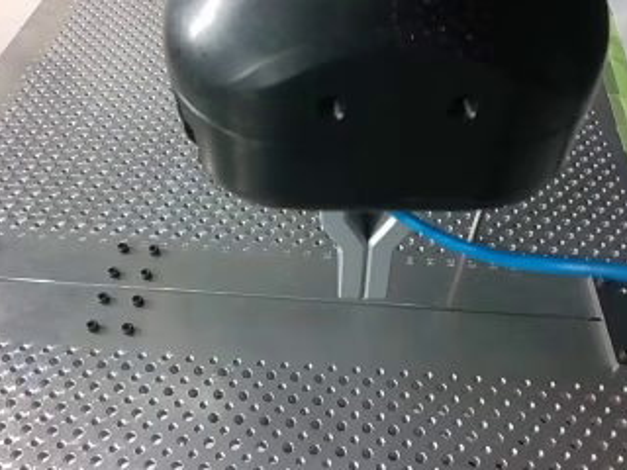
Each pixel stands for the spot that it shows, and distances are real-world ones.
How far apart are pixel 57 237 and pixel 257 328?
0.226 m

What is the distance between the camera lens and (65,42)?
2.713ft

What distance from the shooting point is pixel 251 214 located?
615mm

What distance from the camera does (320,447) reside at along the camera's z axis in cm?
44.8

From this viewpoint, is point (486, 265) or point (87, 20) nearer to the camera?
point (486, 265)

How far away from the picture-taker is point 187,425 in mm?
458

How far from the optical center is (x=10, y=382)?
0.481 meters

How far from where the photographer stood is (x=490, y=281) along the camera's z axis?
1.831ft

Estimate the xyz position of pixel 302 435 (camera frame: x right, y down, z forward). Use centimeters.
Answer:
(-0.8, 15.6, 45.8)

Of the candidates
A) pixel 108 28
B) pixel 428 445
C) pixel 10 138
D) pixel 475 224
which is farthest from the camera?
pixel 108 28

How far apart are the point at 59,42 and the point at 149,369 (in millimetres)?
543

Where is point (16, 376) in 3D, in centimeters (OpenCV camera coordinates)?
(-24.1, 11.5, 48.5)

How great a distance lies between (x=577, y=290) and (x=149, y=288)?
39.5cm

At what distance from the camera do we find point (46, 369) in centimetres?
49.0

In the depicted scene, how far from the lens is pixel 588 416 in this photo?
0.467 m

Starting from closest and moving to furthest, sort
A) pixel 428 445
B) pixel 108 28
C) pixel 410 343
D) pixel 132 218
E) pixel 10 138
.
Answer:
pixel 428 445 < pixel 410 343 < pixel 132 218 < pixel 10 138 < pixel 108 28

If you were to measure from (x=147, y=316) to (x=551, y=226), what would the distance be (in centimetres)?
40.6

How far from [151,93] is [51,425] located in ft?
1.433

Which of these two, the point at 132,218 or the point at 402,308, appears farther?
the point at 132,218

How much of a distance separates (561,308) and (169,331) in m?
0.351

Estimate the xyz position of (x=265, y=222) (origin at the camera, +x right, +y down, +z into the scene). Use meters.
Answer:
(-0.049, -0.013, 0.606)

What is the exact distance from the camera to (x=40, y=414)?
46.3cm
